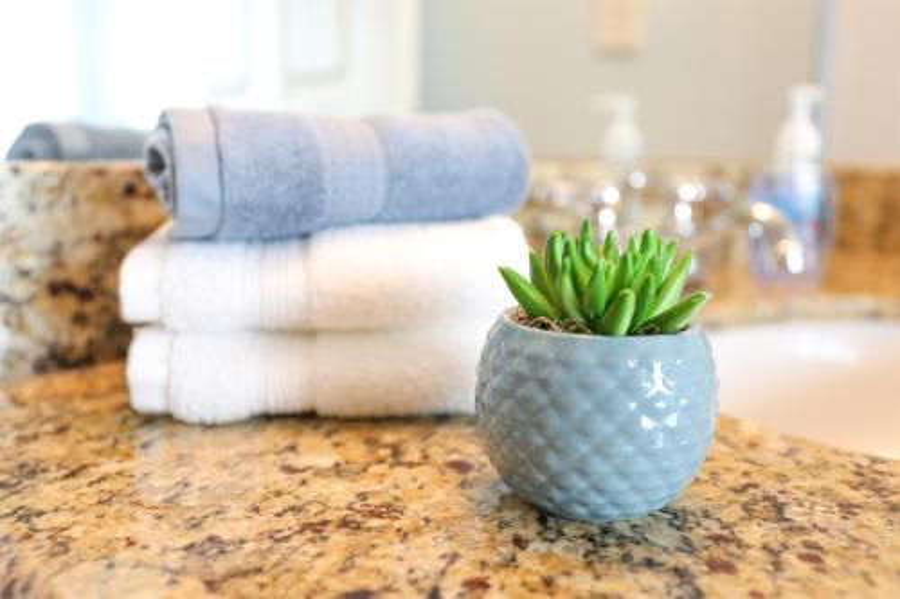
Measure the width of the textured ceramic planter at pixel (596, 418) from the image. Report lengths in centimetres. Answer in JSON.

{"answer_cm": 10.7}

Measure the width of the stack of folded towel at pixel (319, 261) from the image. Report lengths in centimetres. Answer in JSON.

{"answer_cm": 22.1}

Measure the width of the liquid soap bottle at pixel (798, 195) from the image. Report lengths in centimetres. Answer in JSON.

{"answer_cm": 7.7}

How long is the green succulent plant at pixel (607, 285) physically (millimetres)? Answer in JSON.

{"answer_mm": 96}

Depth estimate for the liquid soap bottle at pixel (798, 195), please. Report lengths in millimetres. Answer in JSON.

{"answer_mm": 1233}

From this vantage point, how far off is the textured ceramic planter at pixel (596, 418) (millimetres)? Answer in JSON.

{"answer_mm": 603}

